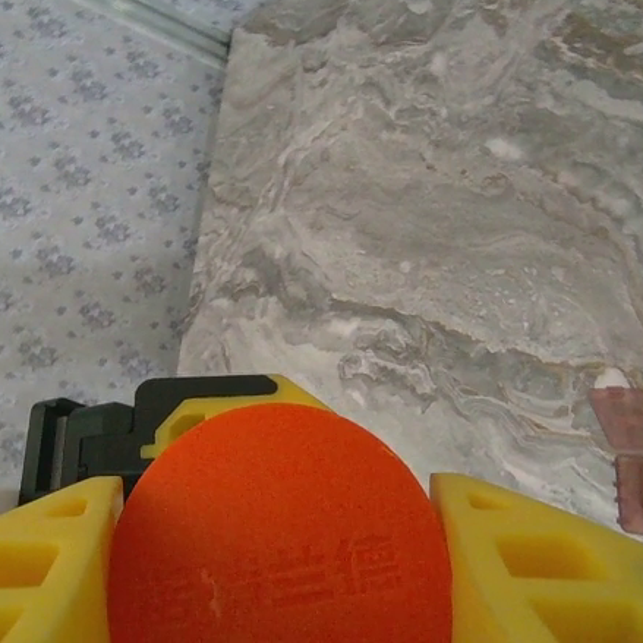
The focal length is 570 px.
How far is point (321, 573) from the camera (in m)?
0.08
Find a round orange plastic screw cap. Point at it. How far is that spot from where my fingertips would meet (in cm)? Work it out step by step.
Where the fingertips would meet: at (275, 508), depth ≈ 9.3 cm
Round orange plastic screw cap: at (277, 526), depth ≈ 8.1 cm
Ahead = object depth − fingertip depth = 8.1 − 9.3 = -1.2 cm
Right of the fingertips ≈ 0.0 cm
Down from the fingertips ≈ -0.2 cm
Total distance = √(ahead² + right² + down²) = √((-1.2)² + 0.0² + (-0.2)²) = 1.2 cm
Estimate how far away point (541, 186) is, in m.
0.38
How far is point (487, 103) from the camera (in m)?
0.43
